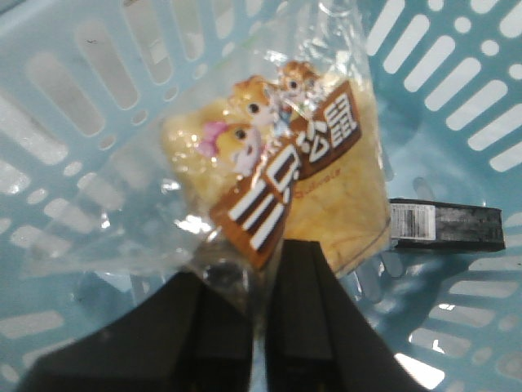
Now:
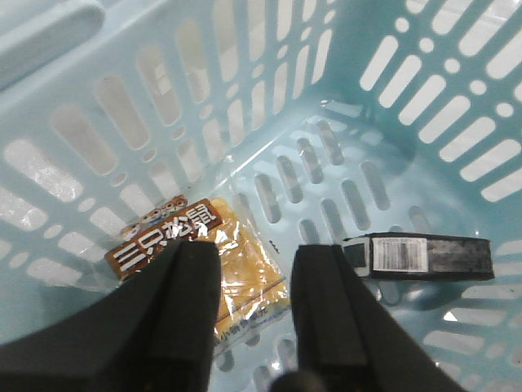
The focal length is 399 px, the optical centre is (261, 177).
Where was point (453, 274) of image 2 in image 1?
[461, 245]
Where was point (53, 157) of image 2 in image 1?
[33, 112]
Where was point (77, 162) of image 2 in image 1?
[60, 119]
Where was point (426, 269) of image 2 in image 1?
[433, 238]
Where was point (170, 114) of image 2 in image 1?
[162, 72]
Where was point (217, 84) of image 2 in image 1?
[212, 41]
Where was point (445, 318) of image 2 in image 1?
[451, 291]
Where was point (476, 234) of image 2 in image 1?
[484, 205]
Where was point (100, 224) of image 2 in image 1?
[89, 191]
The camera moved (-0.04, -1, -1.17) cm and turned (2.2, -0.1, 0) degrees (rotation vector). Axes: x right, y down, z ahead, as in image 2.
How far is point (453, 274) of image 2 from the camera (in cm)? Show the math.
Match in image 1: (461, 245)
Lens distortion: small
Without the rotation = (461, 245) rotated by (-2.2, 0.1, 0) degrees = (463, 261)
Parallax in y = 261 − 274 = -13 px
Pixels from centre = 261 − 177 = 84 px
Depth = (focal length × move down − pixels from centre × move ahead) ÷ parallax = (399 × (-1) − 84 × (-1.17)) ÷ (-13) = (-399 − (-98.28)) ÷ (-13) = -300.72 ÷ (-13) = 23.1 cm
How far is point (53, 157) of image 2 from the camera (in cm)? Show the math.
Match in image 1: (33, 112)
Lens distortion: small
Without the rotation = (33, 112) rotated by (-2.2, 0.1, 0) degrees = (35, 128)
Parallax in y = 128 − 157 = -29 px
Pixels from centre = 128 − 177 = -49 px
Depth = (focal length × move down − pixels from centre × move ahead) ÷ parallax = (399 × (-1) − (-49) × (-1.17)) ÷ (-29) = (-399 − 57.33) ÷ (-29) = -456.33 ÷ (-29) = 15.7 cm
